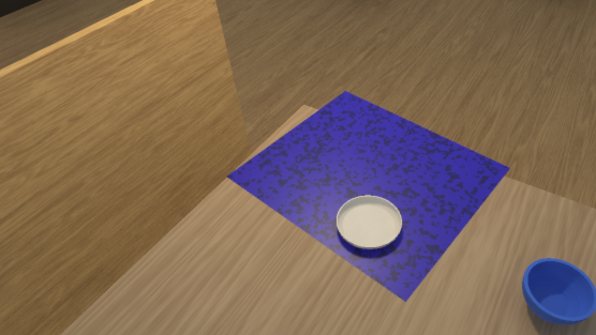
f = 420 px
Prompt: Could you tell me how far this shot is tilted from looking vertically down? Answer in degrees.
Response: 45

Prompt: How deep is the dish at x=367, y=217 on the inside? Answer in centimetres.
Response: 1.4

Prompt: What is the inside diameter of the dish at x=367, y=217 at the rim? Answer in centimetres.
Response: 10.7

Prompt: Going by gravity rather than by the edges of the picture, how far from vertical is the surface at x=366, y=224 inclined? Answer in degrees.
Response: 90

